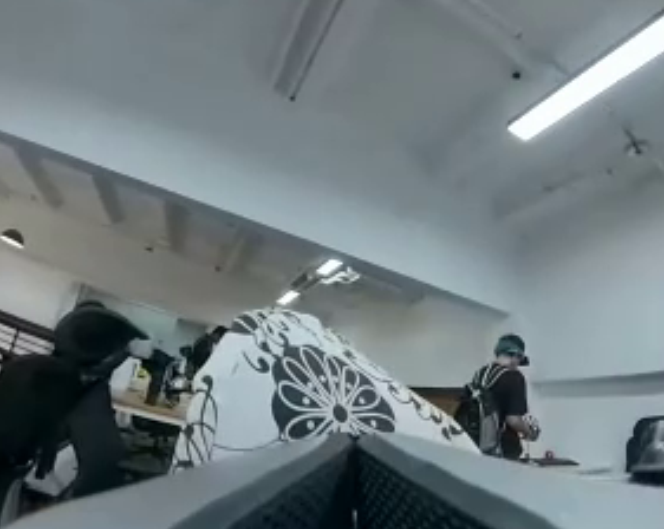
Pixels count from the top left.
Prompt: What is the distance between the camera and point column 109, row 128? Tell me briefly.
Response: Point column 109, row 128 sits about 234 cm away.

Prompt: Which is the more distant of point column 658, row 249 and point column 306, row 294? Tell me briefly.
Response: Point column 306, row 294 is more distant.

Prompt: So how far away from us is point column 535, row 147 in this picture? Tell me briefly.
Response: It's 277 cm away.

